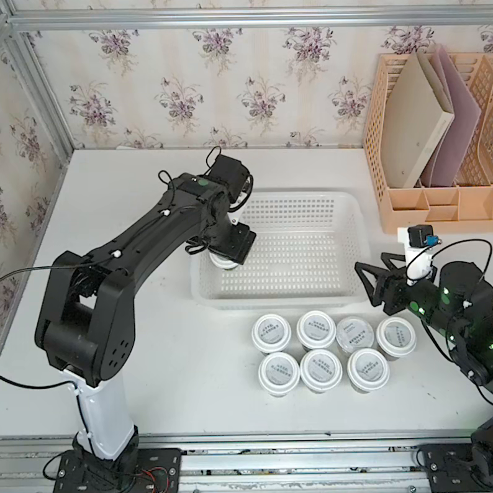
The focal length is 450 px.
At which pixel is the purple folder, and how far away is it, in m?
(442, 171), 1.065 m
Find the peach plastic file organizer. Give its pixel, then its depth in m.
(440, 130), 0.901 m
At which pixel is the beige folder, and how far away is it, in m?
(415, 106), 1.013 m
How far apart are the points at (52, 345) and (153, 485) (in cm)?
38.2
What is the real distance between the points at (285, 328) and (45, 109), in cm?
79.7
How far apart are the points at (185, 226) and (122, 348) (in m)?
0.17
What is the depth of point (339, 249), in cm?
102.4
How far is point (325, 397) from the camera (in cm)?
83.1
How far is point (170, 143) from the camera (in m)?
1.25
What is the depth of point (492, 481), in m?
0.67
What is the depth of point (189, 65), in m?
1.09
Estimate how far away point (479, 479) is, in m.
0.72
